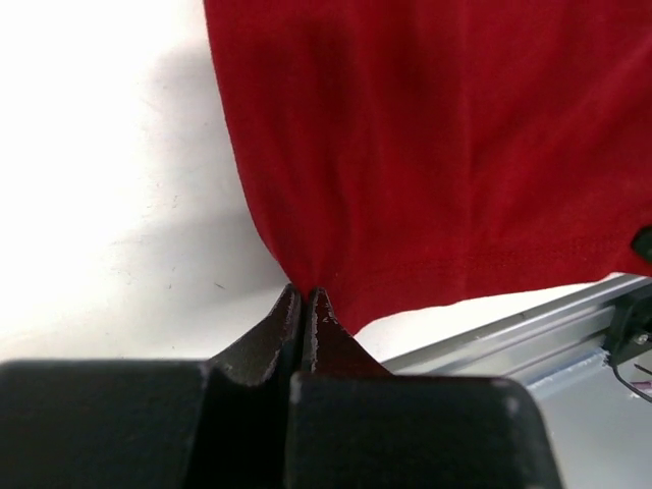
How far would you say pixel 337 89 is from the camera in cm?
14.9

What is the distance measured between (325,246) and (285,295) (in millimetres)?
44

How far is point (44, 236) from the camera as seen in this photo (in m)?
0.139

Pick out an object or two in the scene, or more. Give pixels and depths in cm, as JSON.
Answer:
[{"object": "red cloth", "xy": [428, 143], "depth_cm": 16.5}]

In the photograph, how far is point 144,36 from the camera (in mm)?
127

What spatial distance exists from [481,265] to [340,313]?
0.078 meters

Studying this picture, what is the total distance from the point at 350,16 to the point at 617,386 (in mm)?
416

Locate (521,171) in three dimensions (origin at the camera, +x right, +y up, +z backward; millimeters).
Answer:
(94, 36, -190)

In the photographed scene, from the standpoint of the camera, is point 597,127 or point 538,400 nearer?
point 597,127

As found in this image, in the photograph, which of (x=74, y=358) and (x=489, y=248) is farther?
(x=489, y=248)

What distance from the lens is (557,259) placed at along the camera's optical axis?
20.3cm

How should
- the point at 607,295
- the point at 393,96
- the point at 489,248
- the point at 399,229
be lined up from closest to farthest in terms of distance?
1. the point at 393,96
2. the point at 399,229
3. the point at 489,248
4. the point at 607,295

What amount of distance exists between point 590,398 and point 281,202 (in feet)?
1.194

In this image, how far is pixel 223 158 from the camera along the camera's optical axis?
152 mm

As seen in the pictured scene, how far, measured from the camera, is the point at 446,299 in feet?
0.663

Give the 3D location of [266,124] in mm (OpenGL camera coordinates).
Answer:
(-21, 45, -146)

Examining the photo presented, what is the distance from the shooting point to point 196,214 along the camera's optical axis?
15.7cm

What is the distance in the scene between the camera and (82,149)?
133 millimetres
